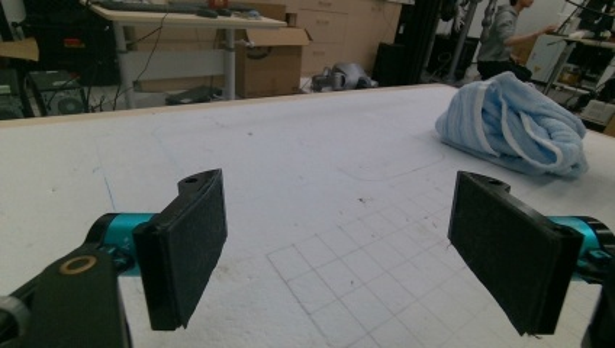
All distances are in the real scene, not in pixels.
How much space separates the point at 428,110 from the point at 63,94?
1.476m

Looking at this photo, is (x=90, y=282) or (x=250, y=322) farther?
(x=250, y=322)

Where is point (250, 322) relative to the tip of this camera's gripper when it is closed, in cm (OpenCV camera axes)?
(-3.8, 6.6, 4.2)

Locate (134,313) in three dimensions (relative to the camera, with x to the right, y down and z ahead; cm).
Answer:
(-8.5, 6.8, 15.2)

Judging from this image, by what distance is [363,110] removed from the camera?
470mm

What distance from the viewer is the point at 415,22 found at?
4.988ft

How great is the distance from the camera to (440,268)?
202 millimetres

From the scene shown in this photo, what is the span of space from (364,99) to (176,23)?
1222mm

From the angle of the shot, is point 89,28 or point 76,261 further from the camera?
point 89,28

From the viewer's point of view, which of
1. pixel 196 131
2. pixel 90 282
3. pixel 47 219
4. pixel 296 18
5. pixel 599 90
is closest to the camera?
pixel 90 282

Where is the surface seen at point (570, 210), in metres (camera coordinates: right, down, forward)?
(0.239, 0.034, 0.284)

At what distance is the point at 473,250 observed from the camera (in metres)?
0.090

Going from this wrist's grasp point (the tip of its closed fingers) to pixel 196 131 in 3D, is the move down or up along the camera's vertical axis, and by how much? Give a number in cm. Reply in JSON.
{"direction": "up", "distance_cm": 5.4}

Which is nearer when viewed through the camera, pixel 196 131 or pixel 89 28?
pixel 196 131

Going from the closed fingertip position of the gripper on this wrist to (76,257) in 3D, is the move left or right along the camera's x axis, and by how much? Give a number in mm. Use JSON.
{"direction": "left", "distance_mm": 57}

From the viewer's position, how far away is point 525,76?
9.811 feet

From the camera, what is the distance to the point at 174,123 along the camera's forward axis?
35.3 cm

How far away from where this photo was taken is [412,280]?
0.191 metres

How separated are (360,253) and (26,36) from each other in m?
2.880

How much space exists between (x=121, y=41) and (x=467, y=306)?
1.791m

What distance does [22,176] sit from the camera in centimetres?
24.0

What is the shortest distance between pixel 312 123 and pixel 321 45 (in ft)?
8.985

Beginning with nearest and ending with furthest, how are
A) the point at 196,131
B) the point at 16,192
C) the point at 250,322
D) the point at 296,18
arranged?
1. the point at 250,322
2. the point at 16,192
3. the point at 196,131
4. the point at 296,18

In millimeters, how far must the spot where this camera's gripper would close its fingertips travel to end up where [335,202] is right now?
142

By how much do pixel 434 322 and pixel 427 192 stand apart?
0.455 ft

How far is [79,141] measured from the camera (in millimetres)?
295

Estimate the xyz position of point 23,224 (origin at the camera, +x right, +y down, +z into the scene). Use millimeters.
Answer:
(-179, 31, 197)
